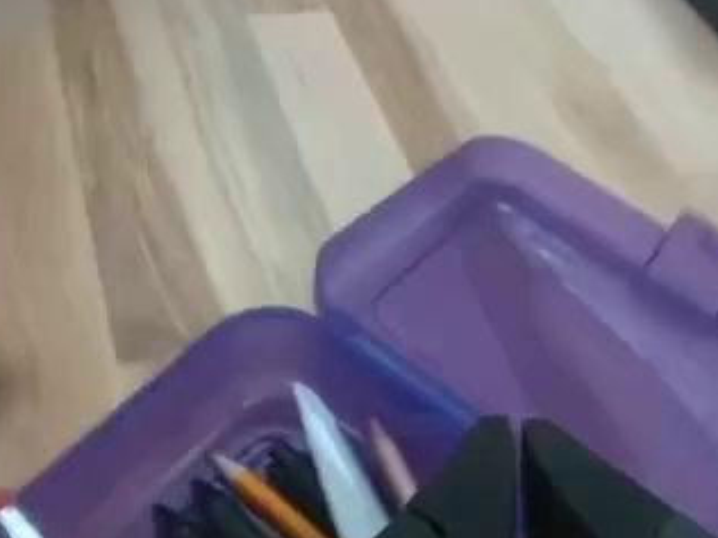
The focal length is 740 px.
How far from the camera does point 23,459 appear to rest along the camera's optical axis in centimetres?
23.4

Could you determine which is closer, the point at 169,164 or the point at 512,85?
the point at 169,164

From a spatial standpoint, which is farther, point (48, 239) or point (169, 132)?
point (169, 132)

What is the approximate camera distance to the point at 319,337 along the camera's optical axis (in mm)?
240

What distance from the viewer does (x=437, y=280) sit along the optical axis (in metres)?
0.296

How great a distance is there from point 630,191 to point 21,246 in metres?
0.259

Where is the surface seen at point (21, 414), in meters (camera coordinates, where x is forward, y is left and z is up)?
(0.244, 0.106, -0.047)

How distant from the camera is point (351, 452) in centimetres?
21.7

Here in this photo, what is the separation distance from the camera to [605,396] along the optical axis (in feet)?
0.888

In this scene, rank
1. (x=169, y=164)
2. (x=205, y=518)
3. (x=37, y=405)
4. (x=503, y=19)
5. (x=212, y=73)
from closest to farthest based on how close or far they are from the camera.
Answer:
(x=205, y=518), (x=37, y=405), (x=169, y=164), (x=212, y=73), (x=503, y=19)

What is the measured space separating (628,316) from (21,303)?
23.0cm

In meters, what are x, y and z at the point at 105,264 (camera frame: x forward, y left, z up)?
(0.284, 0.092, 0.001)

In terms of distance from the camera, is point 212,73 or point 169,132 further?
point 212,73

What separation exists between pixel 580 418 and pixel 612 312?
0.057 m

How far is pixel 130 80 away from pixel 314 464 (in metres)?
0.206

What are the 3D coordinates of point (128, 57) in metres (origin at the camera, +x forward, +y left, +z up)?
(0.358, 0.104, 0.096)

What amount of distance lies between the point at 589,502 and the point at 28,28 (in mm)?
363

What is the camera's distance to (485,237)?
313 mm

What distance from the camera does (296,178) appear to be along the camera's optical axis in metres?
0.323

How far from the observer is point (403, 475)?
217 millimetres

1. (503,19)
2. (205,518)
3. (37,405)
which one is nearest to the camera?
(205,518)

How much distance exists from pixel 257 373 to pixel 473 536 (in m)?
0.183

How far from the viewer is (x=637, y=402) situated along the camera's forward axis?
270 mm
